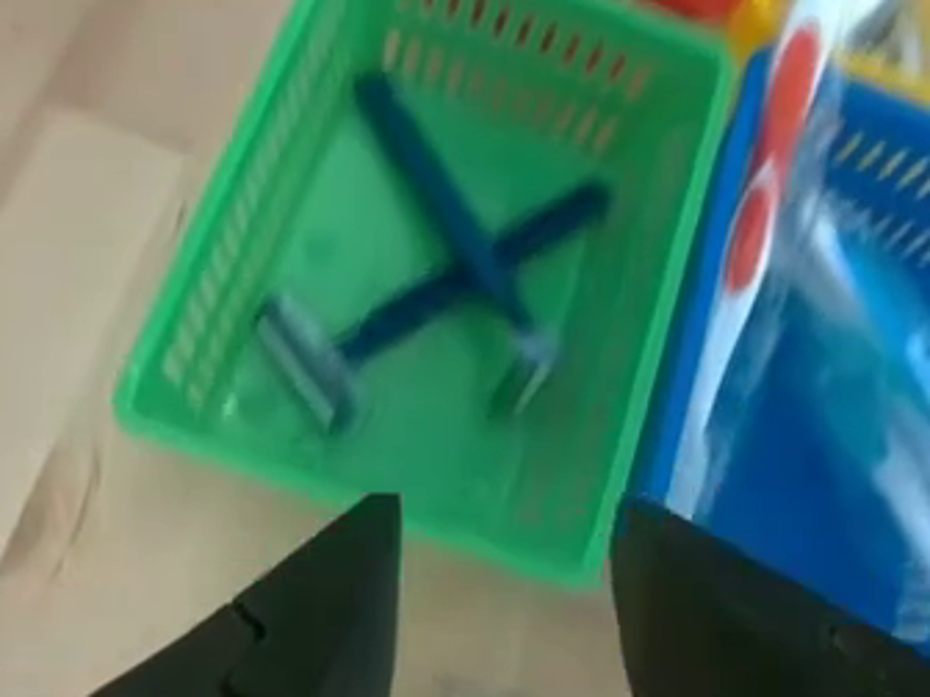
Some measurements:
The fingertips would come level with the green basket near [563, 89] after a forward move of 183 mm.
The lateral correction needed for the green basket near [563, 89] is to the right.
